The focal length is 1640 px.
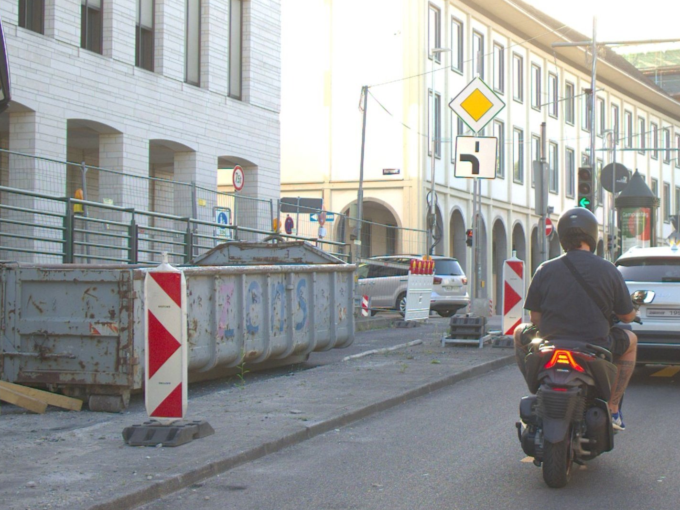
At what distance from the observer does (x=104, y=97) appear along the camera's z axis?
32479 mm

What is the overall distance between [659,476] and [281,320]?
7712mm

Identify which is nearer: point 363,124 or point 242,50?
point 242,50

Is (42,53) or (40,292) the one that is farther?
(42,53)

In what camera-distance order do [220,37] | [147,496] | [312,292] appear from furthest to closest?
[220,37], [312,292], [147,496]

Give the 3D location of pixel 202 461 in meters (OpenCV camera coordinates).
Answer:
(-0.88, 1.32, 10.55)

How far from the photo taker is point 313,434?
39.7ft

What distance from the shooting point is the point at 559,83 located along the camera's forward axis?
68071 mm

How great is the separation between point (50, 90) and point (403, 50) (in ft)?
80.9

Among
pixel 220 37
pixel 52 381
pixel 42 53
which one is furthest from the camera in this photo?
pixel 220 37

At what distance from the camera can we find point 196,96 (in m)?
36.6

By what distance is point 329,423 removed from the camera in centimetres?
1270

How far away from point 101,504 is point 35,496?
0.54m

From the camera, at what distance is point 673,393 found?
54.5 feet

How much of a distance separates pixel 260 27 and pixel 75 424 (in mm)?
27357

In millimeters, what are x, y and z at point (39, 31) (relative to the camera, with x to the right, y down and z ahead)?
(-5509, -4077, 30075)

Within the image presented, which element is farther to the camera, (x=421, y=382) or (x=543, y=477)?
(x=421, y=382)

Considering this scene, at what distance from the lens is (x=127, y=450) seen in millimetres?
11126

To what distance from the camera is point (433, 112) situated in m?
53.1

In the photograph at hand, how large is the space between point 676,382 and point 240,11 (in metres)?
22.9

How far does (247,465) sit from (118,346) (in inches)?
168

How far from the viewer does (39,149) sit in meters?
30.6

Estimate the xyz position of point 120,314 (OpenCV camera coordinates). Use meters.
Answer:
(-1.96, 0.53, 14.66)
